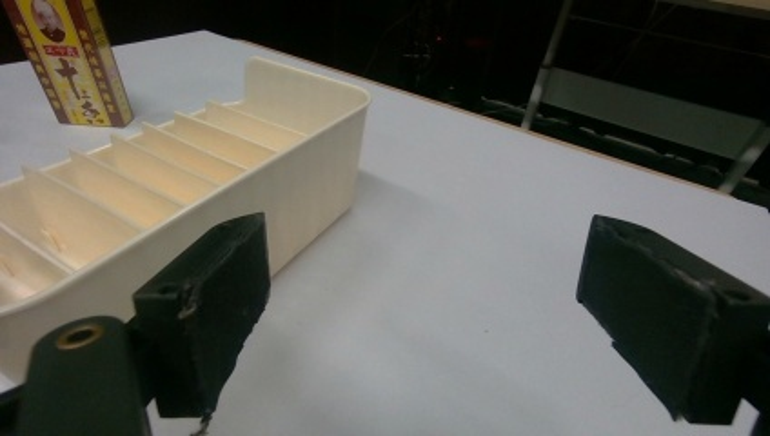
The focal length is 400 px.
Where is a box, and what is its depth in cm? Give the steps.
Location: (71, 60)
Opposite edges: (37, 75), (108, 43)
Size in pixels = sqrt((108 - 37)**2 + (75 - 43)**2) = 78 px
Physical size ~ 6.8 cm
Distance from the camera = focal length * physical size / size in pixels = 400 * 6.8 / 78 = 34.9 cm
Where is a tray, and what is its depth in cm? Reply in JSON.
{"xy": [309, 173], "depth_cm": 22.9}
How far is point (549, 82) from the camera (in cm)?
167.3
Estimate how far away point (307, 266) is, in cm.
26.6
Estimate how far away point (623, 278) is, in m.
0.080
